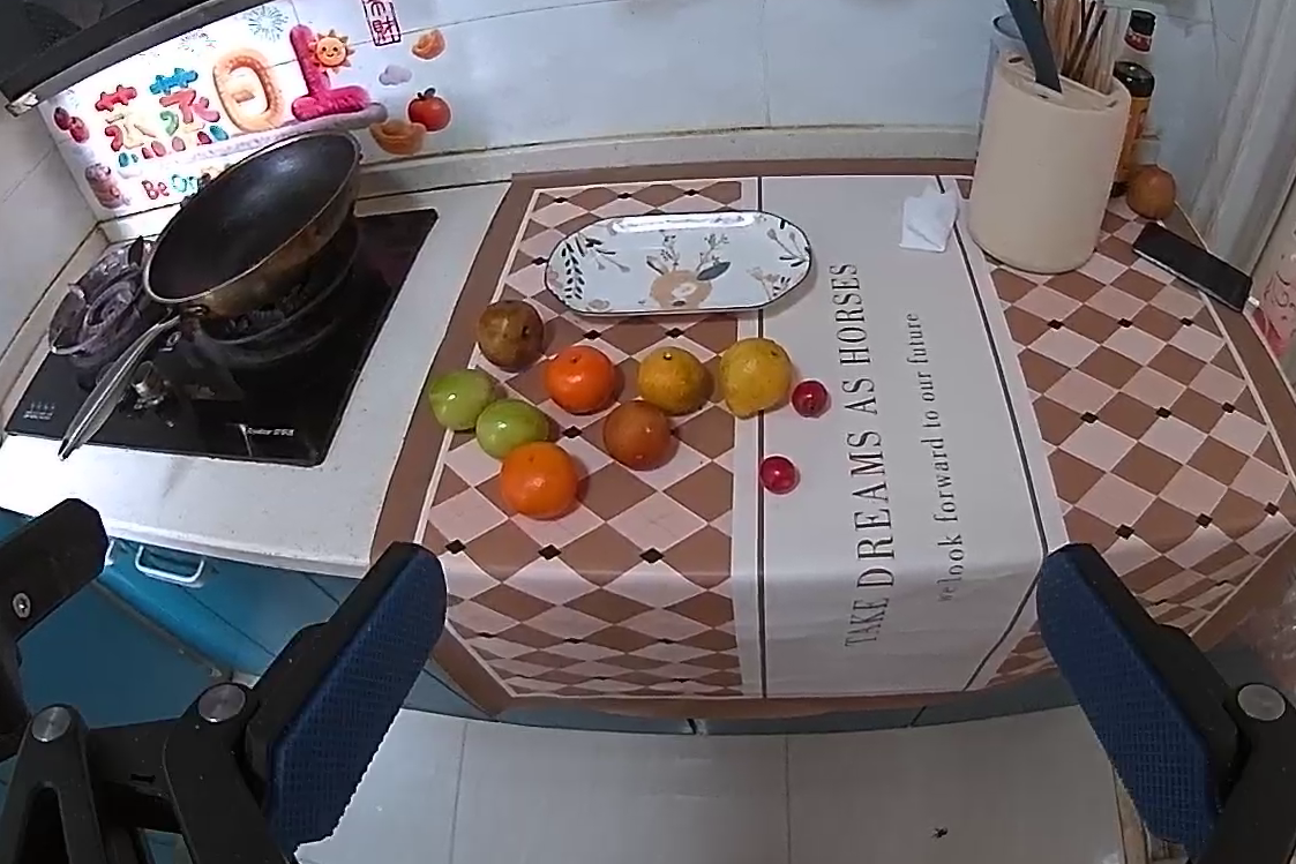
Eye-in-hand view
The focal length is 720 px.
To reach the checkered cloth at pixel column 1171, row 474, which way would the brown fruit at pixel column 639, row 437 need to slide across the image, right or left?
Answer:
right
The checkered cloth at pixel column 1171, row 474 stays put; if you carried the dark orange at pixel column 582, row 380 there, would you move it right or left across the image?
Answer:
right
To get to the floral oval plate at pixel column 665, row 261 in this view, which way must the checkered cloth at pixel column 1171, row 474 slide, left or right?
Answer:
left
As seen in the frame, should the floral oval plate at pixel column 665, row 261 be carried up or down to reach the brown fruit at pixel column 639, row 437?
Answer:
down
